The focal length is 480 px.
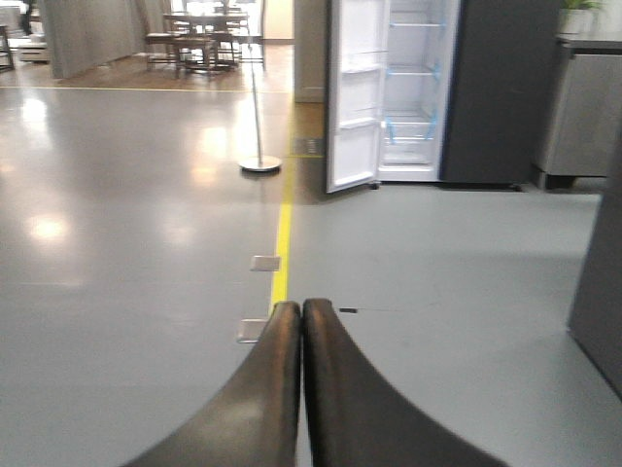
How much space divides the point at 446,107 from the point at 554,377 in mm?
1643

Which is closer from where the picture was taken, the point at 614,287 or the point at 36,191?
the point at 614,287

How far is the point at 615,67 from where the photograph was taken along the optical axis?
2.48m

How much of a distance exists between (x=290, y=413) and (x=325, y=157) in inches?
95.84

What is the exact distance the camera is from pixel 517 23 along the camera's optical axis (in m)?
2.40

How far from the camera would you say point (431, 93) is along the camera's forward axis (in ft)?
9.21

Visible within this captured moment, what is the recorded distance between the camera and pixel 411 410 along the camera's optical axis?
0.07 m

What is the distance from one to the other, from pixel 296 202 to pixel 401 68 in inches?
45.61

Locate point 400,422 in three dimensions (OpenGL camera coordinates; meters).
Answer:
(0.014, -0.029, -0.067)

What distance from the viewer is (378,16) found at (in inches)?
91.97

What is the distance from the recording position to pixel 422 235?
2.19m

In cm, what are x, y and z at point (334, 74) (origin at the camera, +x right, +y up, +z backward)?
(16.6, 65.3, -229.1)

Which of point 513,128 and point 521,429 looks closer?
point 521,429

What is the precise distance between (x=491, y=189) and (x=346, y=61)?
112.7 centimetres

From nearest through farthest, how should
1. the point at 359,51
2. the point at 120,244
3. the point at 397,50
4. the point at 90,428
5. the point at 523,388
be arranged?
the point at 90,428, the point at 523,388, the point at 120,244, the point at 359,51, the point at 397,50

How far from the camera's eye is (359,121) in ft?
8.13

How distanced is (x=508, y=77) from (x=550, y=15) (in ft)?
1.10

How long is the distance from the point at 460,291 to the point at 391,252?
36.0 cm

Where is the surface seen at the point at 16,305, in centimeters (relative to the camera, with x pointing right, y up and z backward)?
(-99.5, -32.7, -169.8)

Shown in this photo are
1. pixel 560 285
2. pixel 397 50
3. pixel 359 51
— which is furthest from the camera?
pixel 397 50

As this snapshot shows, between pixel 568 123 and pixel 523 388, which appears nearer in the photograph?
pixel 523 388

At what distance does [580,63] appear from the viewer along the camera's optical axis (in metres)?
2.48

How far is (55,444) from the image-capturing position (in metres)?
1.16
